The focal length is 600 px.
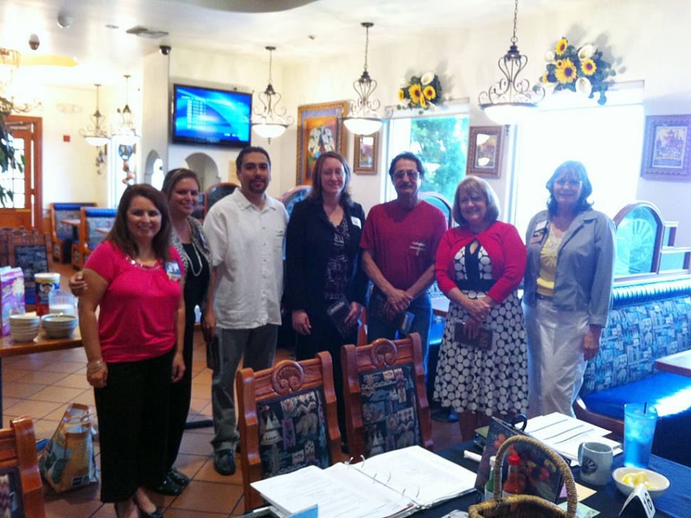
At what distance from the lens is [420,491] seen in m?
1.45

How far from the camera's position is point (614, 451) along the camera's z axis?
169 centimetres

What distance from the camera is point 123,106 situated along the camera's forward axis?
34.5ft

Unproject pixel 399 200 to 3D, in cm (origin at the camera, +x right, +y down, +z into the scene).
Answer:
(26, -28, 291)

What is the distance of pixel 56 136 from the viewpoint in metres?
11.0

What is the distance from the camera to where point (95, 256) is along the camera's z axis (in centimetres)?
210

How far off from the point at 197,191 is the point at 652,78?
336 centimetres

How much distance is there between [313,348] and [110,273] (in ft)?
3.65

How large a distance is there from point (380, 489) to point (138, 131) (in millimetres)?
9805

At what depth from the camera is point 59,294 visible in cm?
287

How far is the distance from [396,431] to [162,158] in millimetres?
6178

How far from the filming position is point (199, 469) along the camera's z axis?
9.75 feet

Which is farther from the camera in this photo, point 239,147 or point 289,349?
point 239,147

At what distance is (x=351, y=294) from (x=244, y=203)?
679mm

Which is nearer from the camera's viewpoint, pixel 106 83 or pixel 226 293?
pixel 226 293

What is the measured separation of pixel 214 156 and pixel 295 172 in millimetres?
1048

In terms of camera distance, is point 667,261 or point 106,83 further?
point 106,83

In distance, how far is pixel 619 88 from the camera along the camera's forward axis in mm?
4400

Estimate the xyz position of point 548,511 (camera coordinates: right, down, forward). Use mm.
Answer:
(396, 493, 1178)

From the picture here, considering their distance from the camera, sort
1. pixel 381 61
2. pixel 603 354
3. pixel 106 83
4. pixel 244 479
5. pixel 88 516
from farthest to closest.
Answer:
1. pixel 106 83
2. pixel 381 61
3. pixel 603 354
4. pixel 88 516
5. pixel 244 479

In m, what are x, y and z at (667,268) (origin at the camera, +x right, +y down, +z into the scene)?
(2.08, 0.06, 3.91)

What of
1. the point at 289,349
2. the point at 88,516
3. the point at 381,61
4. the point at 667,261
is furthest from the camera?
the point at 381,61

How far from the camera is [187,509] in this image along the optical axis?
2603mm
